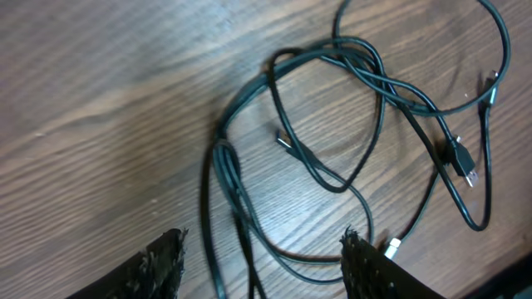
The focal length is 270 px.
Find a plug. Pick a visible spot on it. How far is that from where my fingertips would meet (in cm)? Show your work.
Where the fingertips would meet: at (264, 245), depth ≈ 9.5 cm
Plug: at (459, 158), depth ≈ 23.5 cm
Forward = object depth - fingertip depth = 23.5 - 9.5 = 14.0 cm
Right of the fingertips ≈ 17.0 cm
Down from the fingertips ≈ -2.6 cm
Straight-line distance = √(forward² + right² + down²) = √(14.0² + 17.0² + (-2.6)²) = 22.2 cm
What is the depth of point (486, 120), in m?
0.25
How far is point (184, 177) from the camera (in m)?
0.21
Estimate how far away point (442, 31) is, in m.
0.23
